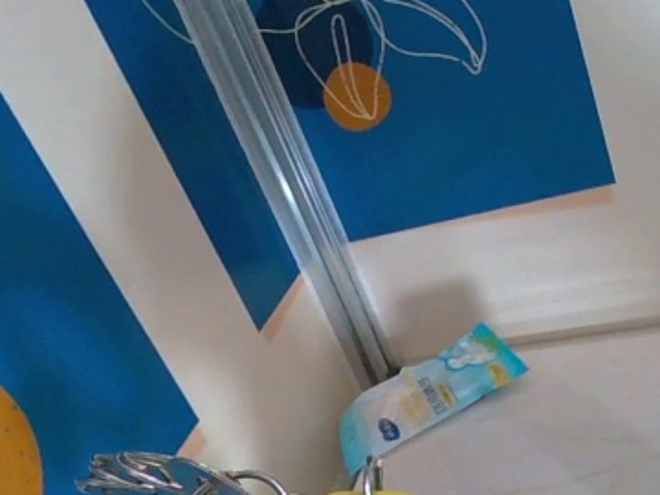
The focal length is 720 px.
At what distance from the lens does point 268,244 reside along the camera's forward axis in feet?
2.097

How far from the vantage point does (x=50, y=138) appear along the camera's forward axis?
43.9 cm

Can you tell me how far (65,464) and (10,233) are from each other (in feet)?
0.432

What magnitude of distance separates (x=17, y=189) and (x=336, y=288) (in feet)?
1.148

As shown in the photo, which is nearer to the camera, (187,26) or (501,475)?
(501,475)

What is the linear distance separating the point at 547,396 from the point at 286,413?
8.62 inches

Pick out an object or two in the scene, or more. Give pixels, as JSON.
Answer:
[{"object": "thin keyring", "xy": [365, 484]}]

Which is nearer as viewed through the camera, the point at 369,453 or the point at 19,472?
the point at 19,472

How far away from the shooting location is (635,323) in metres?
0.644

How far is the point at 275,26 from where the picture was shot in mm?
616

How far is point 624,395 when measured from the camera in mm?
553

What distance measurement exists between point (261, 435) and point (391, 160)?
0.858ft

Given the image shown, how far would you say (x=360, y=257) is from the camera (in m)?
0.707

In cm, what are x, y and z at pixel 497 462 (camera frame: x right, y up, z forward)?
(12.8, -16.5, 54.2)

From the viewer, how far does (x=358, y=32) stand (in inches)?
23.44

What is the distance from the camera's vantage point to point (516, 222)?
636 mm

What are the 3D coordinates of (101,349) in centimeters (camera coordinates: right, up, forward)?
(-13.9, -6.2, 44.5)

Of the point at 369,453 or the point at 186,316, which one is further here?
the point at 369,453
